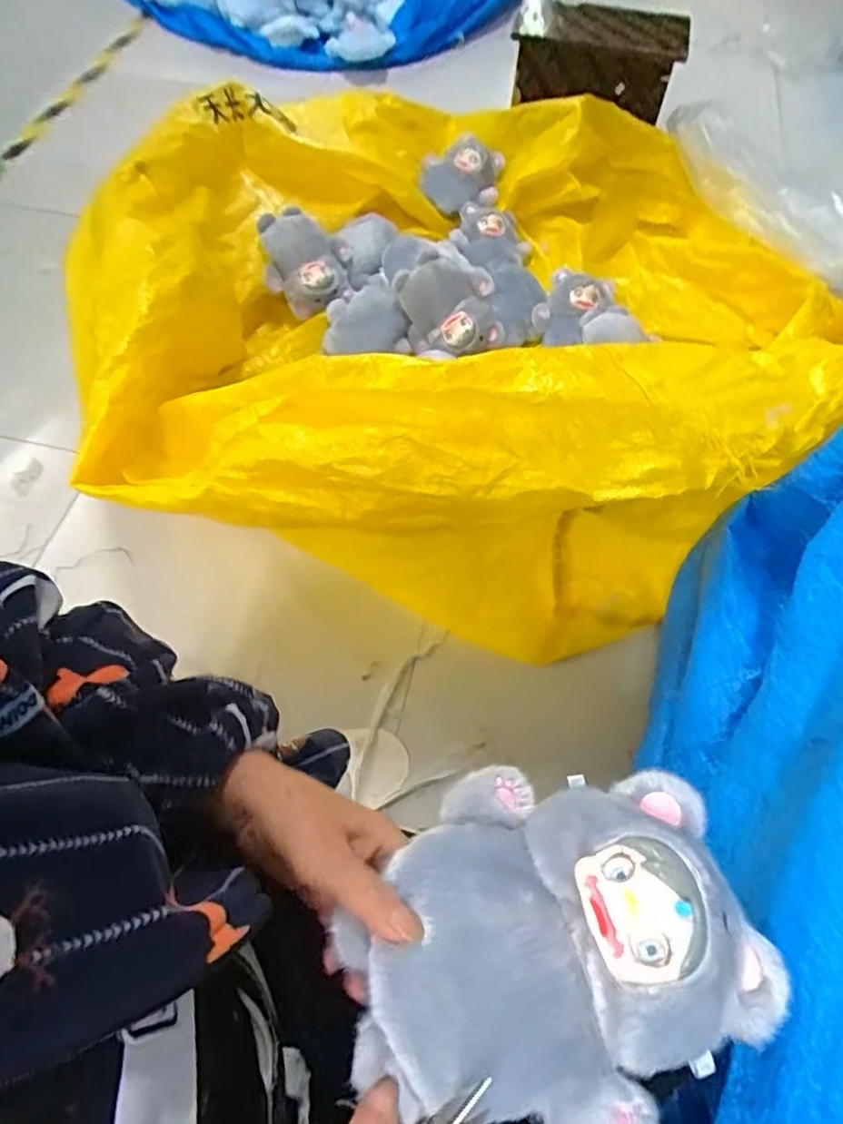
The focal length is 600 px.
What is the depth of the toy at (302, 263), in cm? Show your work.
Edge pixels: (260, 217), (338, 296)
Physical size ≈ 20.7 cm
Apparent size = √((338 − 260)² + (296 − 217)²) = 111 px
Depth = focal length × physical size ÷ apparent size = 600 × 20.7 ÷ 111 = 111.9 cm
